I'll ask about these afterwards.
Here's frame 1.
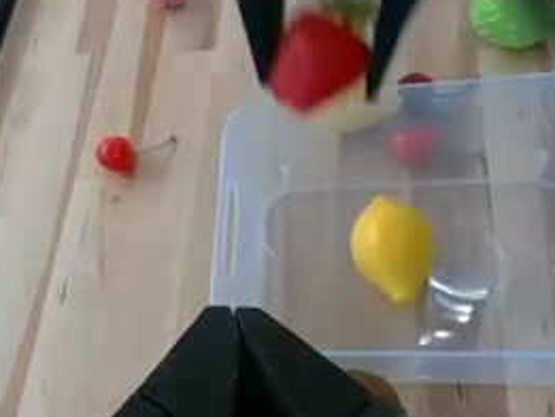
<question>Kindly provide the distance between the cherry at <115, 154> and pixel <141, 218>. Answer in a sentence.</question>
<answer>From the cherry at <115, 154> to pixel <141, 218> it is 4.7 centimetres.</answer>
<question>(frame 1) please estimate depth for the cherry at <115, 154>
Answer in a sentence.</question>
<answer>The cherry at <115, 154> sits 44.4 centimetres from the camera.</answer>
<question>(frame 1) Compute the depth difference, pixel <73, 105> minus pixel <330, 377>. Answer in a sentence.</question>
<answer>The additional distance from the camera to pixel <73, 105>, beyond pixel <330, 377>, is 41.1 centimetres.</answer>
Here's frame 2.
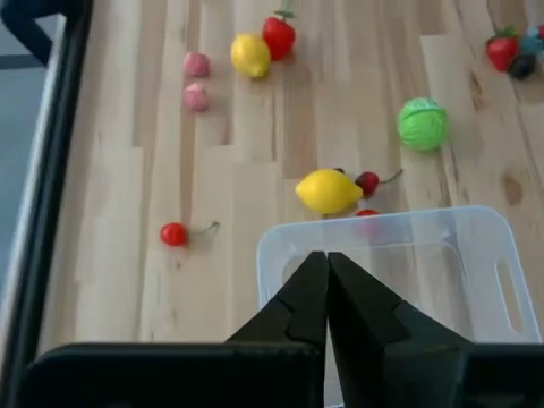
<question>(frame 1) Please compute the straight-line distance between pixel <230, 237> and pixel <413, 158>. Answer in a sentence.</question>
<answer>The distance separating pixel <230, 237> and pixel <413, 158> is roughly 12.1 centimetres.</answer>
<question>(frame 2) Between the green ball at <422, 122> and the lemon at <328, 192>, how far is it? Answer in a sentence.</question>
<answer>A straight line from the lemon at <328, 192> to the green ball at <422, 122> would be 11.6 centimetres long.</answer>
